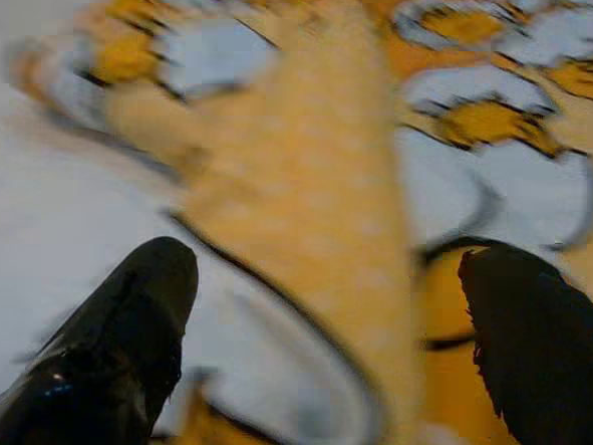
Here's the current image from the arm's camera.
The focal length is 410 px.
Query: checking depth order, the spot at (552, 281) or the spot at (307, 11) nearer the camera?
Result: The spot at (552, 281).
Query: How far is the spot at (167, 351) from me, looking through this camera?
Result: 0.08 meters.
Query: I'm wondering how far the spot at (167, 351) is from the spot at (85, 344).
Result: 0.02 meters.
Query: Nearer to camera: the spot at (85, 344), or the spot at (447, 422)?
Result: The spot at (85, 344).
Query: Would you say the spot at (334, 398) is behind the spot at (17, 271), depth-wise, from the camera's view? Return a boolean.
Result: False
